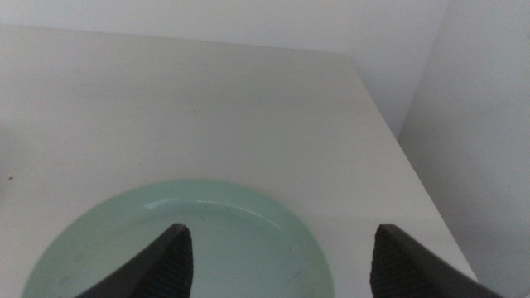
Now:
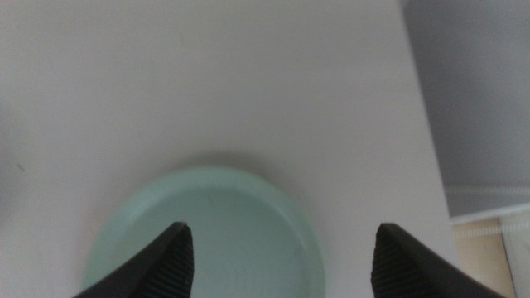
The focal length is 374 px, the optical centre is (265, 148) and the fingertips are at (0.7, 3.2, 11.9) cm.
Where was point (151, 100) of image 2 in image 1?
[158, 143]
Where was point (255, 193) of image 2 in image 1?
[251, 210]
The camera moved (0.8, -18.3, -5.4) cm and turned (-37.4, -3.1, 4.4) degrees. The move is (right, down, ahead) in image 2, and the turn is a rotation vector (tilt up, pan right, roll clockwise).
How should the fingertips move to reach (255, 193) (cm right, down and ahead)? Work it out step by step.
Same point in image 1: (251, 210)
Lens distortion: small
Without the rotation = (251, 210) rotated by (37.4, 3.1, -4.4) degrees = (266, -50)
Shift in y = -50 − 193 = -243 px
Pixels from centre = -50 − 148 = -198 px
Depth = (focal length × move down − pixels from centre × move ahead) / shift = (374 × (-18.3) − (-198) × (-5.4)) / (-243) = (-6844.2 − 1069.2) / (-243) = -7913.4 / (-243) = 32.6 cm
Right of the camera = (x − centre x) × depth / focal length = (255 − 265) × 32.6 / 374 = -0.9 cm
Down from the camera = (y − centre y) × depth / focal length = (193 − 148) × 32.6 / 374 = 3.9 cm
From the fingertips = (right, down, depth) − fingertips = (-0.9, 3.9, 32.6) − (0.7, 3.2, 11.9) = (-1.6, 0.7, 20.7) cm
Between the fingers? no
